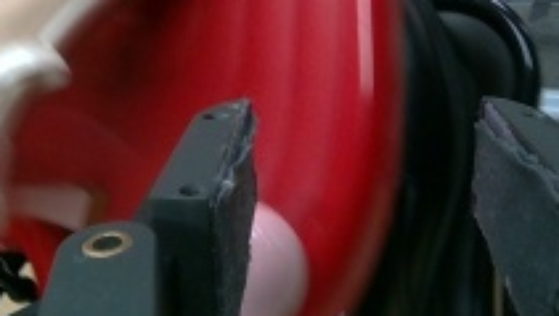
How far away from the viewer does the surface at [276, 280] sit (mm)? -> 144mm
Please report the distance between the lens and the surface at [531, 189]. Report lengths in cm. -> 8cm
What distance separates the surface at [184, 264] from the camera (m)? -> 0.08m
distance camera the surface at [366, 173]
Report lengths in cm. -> 16cm
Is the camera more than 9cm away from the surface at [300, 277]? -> yep
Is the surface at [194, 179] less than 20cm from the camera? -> yep
